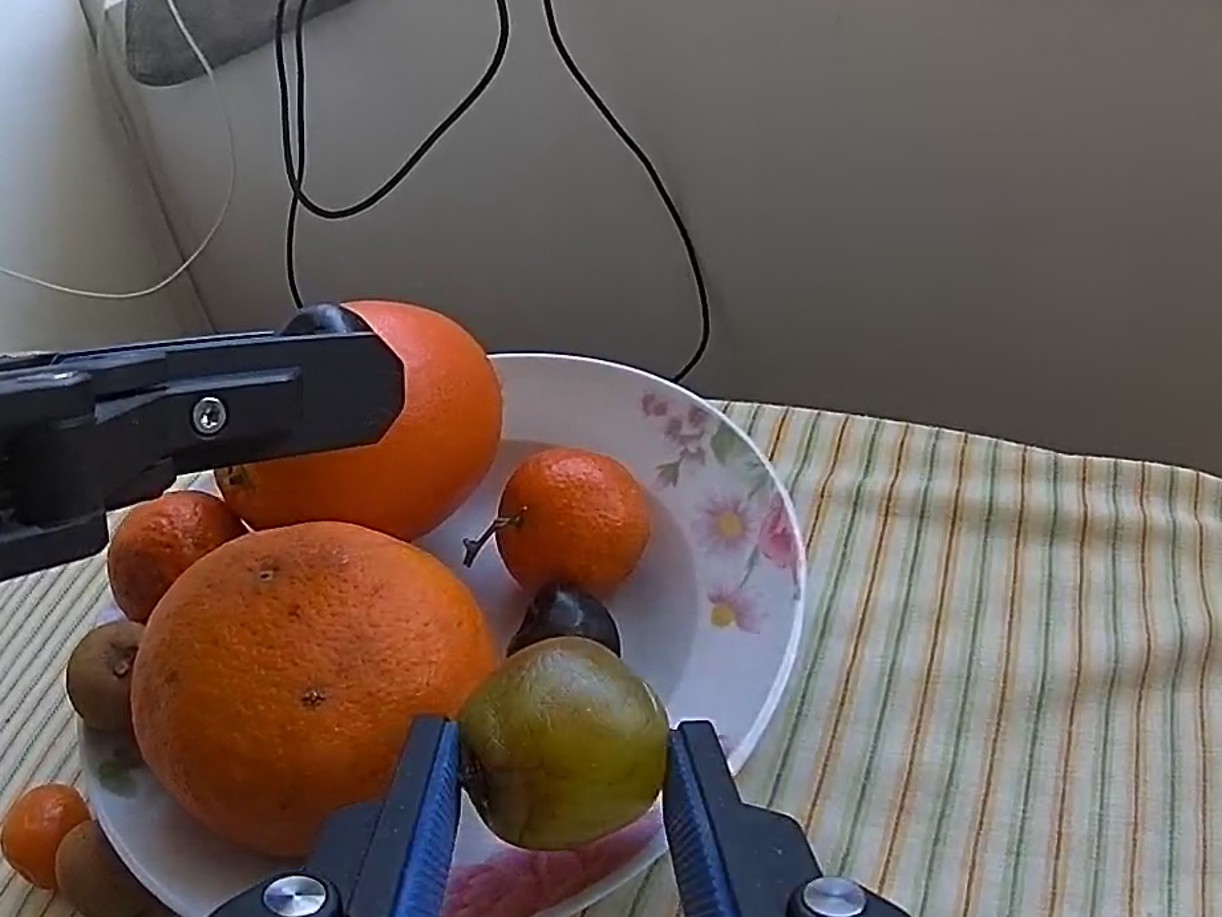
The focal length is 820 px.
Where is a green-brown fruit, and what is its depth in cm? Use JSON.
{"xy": [558, 736], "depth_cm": 11.1}
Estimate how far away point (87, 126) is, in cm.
47.8
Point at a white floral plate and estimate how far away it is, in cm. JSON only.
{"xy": [713, 604], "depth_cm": 17.4}
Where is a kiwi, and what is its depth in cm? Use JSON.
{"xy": [100, 670], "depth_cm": 15.9}
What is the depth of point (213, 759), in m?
0.13
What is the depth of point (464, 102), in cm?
37.3
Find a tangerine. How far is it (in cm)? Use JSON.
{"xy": [284, 670], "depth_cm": 13.2}
